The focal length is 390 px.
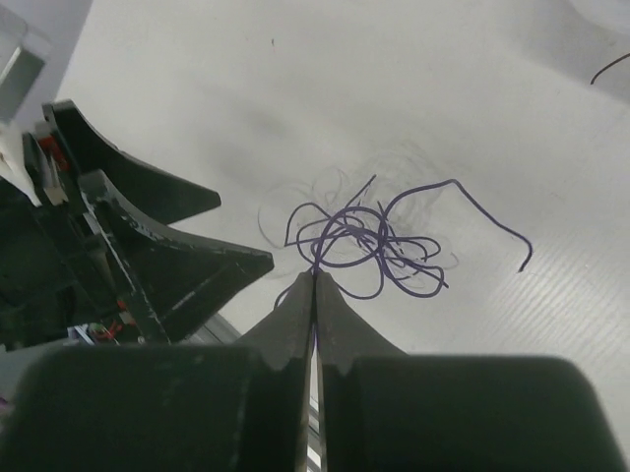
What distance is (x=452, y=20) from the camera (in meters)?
0.317

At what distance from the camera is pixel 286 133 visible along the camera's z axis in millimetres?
380

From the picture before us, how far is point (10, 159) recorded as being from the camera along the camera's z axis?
0.524ft

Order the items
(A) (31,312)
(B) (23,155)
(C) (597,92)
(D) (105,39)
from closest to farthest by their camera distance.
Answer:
(B) (23,155), (C) (597,92), (A) (31,312), (D) (105,39)

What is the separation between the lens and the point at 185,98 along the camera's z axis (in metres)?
0.435

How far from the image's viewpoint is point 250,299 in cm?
39.8

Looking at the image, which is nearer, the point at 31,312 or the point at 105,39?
the point at 31,312

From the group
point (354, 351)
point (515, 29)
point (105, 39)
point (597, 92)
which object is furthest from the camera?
point (105, 39)

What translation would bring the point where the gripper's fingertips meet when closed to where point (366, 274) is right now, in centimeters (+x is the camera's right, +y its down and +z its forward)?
(4.7, 1.3, 19.7)

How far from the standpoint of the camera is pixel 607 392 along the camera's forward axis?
27.2 centimetres

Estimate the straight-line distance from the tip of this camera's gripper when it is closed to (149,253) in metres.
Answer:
0.086

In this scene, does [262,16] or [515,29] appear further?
[262,16]

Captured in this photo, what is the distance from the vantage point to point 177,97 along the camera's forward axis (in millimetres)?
440

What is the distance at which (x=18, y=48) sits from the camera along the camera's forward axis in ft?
0.474

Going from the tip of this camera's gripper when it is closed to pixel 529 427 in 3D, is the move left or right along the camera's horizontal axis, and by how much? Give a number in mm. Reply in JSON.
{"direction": "right", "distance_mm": 18}

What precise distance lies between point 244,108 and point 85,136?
19.6cm

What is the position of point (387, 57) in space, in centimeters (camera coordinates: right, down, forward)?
(6.3, -16.3, 33.9)

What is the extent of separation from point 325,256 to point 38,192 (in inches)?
9.35

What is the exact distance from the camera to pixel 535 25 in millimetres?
292

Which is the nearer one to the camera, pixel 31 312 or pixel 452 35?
pixel 452 35

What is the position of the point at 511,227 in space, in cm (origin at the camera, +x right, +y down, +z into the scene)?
(15.2, -1.0, 29.8)

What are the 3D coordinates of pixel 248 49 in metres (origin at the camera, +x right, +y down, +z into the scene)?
(-0.071, -0.201, 0.400)

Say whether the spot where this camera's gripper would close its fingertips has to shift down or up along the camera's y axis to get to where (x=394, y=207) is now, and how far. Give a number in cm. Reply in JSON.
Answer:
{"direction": "up", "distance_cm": 4.6}

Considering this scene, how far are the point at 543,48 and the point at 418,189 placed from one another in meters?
0.139

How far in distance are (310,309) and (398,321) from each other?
0.806 feet

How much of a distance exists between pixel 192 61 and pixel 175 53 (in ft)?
0.096

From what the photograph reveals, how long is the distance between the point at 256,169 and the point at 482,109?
0.217 m
